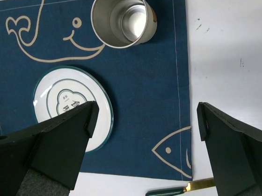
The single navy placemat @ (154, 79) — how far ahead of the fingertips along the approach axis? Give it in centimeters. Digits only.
12.8
